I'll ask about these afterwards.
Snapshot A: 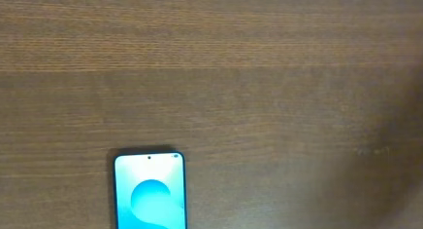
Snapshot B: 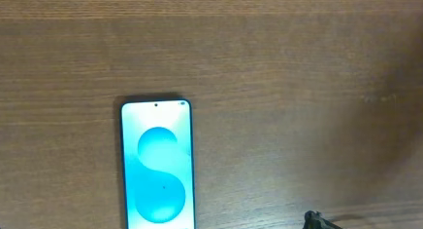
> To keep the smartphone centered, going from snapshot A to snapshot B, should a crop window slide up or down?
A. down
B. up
B.
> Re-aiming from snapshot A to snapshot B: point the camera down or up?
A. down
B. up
A.
